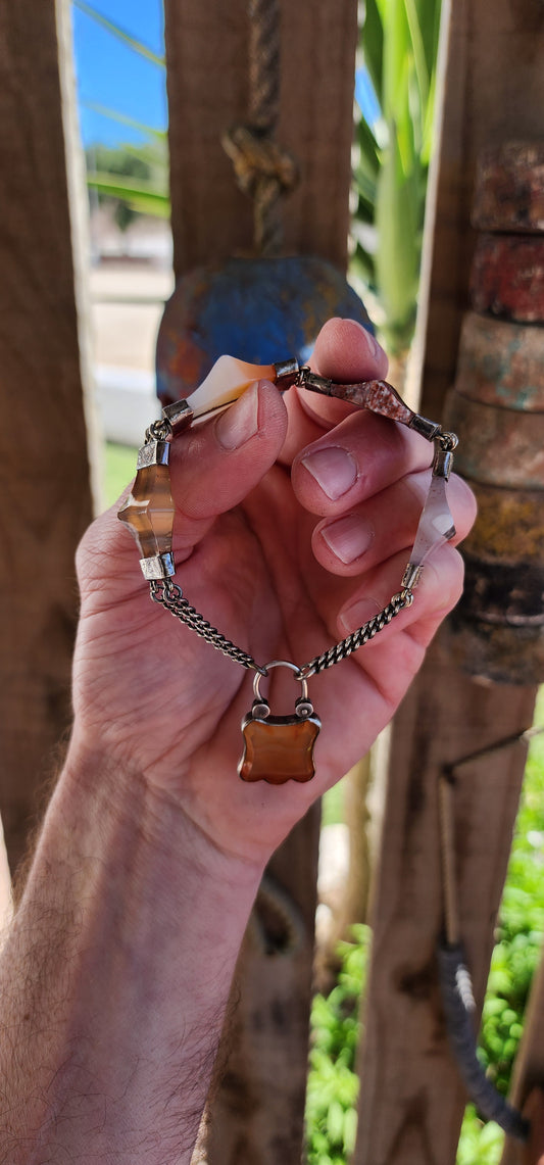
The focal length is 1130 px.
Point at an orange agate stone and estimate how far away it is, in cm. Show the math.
Pixel: (150, 512)
Opposite edges: (150, 465), (150, 556)
Size in pixels = 556 - 465 = 91 px
Real size: about 2.0 cm
Depth = focal length * real size / size in pixels = 1130 * 2.0 / 91 = 24.8 cm
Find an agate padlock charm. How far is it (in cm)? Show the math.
Pixel: (279, 737)
Opposite edges: (273, 784), (289, 663)
Size in pixels = sqrt((289 - 273)^2 + (784 - 663)^2) = 122 px
Real size: about 2.9 cm
Depth = focal length * real size / size in pixels = 1130 * 2.9 / 122 = 26.9 cm
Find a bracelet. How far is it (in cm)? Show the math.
Pixel: (159, 567)
Opposite edges: (275, 363), (275, 783)
Size in pixels = 783 - 363 = 420 px
Real size: about 9.6 cm
Depth = focal length * real size / size in pixels = 1130 * 9.6 / 420 = 25.8 cm
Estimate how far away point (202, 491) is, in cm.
26.3
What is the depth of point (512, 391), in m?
0.309
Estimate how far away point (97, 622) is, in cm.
30.5
